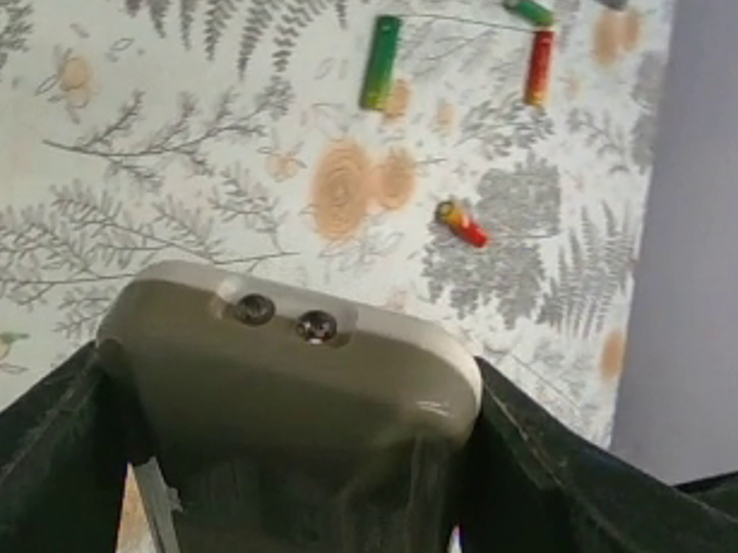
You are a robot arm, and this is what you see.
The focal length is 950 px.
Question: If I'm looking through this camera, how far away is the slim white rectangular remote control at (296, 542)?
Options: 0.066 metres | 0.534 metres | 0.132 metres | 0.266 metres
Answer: 0.132 metres

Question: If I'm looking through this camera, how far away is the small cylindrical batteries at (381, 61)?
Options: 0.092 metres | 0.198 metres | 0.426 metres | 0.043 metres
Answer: 0.426 metres

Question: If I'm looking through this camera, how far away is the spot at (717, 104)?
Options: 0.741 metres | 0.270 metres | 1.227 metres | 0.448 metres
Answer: 0.741 metres

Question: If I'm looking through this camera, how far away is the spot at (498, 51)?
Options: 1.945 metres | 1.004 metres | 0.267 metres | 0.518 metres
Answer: 0.518 metres

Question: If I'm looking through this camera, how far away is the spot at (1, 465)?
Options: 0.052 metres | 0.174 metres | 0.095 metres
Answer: 0.095 metres

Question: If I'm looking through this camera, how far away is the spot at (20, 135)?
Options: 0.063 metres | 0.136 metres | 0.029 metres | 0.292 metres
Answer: 0.292 metres

